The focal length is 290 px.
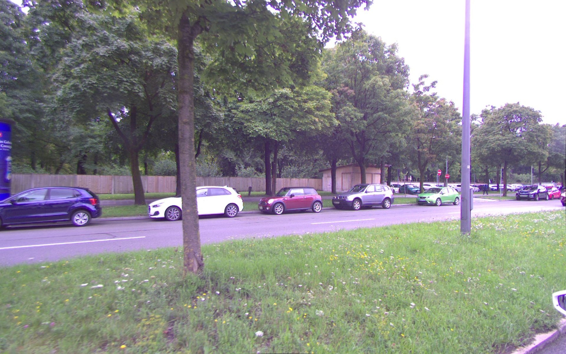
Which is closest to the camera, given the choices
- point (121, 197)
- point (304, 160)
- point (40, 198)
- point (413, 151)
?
point (40, 198)

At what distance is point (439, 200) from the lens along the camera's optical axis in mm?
22791

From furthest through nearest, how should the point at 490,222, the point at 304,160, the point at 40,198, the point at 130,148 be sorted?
the point at 304,160
the point at 130,148
the point at 40,198
the point at 490,222

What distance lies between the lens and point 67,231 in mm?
9071

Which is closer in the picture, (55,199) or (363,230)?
(363,230)

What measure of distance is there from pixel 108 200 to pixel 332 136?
18.0 meters

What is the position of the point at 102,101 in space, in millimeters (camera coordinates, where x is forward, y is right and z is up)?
(11213, -7075, 2872)

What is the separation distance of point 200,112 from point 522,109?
122 ft

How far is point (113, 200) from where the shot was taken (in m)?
18.9

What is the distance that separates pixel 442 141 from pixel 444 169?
19.8m

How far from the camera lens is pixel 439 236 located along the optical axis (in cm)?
656

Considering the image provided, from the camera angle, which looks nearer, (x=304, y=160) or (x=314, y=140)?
(x=314, y=140)

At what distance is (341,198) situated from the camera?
712 inches

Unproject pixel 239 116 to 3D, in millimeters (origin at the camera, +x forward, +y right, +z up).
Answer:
(17186, -2712, 3548)

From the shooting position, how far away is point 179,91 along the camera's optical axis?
334 centimetres

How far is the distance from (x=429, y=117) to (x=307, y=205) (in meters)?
16.0

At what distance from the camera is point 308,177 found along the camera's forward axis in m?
42.8

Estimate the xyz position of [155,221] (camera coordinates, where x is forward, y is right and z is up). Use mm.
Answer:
(11750, -5256, -1631)

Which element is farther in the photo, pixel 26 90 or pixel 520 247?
pixel 26 90

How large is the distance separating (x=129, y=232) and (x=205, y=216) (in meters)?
4.69

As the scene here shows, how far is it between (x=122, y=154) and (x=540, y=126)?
41.5m

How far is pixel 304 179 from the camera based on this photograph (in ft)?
139

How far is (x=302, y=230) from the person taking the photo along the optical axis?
902 centimetres
